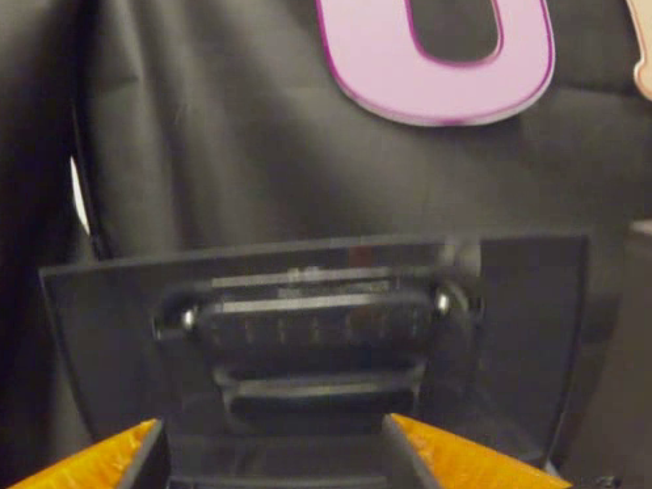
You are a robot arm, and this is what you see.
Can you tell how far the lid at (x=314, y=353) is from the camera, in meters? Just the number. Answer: 0.259
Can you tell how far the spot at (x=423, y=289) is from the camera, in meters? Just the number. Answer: 0.250
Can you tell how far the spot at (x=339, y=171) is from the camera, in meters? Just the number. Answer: 0.492
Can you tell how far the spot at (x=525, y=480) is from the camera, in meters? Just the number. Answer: 0.089
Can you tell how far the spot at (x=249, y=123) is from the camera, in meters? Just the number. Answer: 0.484
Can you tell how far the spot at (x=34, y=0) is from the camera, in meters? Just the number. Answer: 0.292
